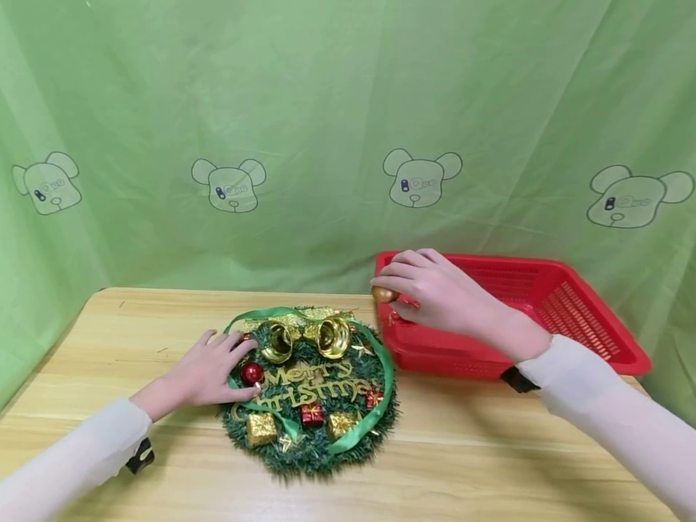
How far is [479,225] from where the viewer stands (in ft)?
2.243

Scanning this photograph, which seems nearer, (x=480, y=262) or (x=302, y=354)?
(x=302, y=354)

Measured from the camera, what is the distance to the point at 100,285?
2.229 ft

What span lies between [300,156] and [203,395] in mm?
422

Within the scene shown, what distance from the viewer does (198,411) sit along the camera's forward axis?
0.510 metres

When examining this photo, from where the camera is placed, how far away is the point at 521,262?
2.377 ft

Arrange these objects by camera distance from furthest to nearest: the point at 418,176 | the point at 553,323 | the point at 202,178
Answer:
the point at 553,323
the point at 418,176
the point at 202,178

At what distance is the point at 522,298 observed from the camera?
0.779 meters

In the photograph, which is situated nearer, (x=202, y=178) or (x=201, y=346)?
(x=201, y=346)

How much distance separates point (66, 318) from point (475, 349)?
0.725 m

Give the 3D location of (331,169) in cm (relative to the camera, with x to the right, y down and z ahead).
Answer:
(-2.8, -16.9, 58.5)

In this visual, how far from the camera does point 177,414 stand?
1.646ft

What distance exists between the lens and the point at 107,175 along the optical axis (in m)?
0.519

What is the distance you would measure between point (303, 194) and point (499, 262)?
0.406 metres

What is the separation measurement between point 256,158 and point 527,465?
2.005 ft

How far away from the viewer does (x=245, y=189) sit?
57.9 centimetres

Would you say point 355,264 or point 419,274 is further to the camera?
point 355,264

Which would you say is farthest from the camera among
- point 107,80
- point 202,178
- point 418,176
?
point 418,176

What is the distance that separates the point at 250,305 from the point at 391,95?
49.1cm

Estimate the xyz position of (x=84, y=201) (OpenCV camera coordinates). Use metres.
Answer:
(-0.469, -0.120, 0.553)

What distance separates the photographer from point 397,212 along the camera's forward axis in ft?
2.172

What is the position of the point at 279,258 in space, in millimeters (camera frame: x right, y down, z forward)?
(-139, -6, 705)

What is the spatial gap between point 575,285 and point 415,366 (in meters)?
0.327
